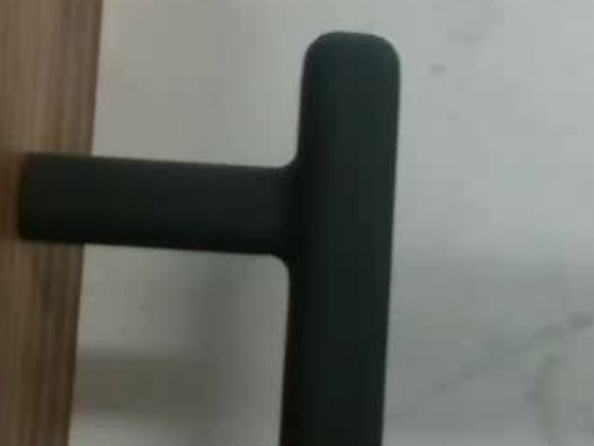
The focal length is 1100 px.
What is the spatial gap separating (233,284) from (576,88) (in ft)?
0.281

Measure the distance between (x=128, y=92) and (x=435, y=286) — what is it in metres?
0.078

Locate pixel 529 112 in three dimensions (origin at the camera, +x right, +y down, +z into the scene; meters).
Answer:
(0.050, -0.024, 0.240)

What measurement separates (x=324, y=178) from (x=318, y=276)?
0.012 meters

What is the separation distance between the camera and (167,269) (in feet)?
0.773

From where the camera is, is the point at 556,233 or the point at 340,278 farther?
the point at 556,233

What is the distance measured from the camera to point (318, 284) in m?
0.136

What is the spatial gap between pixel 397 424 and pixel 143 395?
54mm

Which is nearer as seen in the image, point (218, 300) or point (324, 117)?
point (324, 117)

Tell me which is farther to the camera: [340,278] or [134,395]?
[134,395]

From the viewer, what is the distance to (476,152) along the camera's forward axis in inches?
9.40

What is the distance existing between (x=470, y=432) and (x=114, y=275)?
0.082 meters

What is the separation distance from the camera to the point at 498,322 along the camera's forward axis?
23.3 centimetres

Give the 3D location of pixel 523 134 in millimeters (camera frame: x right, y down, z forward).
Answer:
(49, -19, 239)

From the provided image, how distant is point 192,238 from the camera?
14.4 centimetres

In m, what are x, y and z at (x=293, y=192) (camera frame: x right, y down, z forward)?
(0.000, -0.004, 0.141)

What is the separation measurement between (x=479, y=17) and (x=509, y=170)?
34mm

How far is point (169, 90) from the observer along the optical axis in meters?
0.241

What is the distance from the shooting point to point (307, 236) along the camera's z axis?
0.137 m

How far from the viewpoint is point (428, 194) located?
0.237 metres

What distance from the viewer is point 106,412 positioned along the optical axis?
231 mm
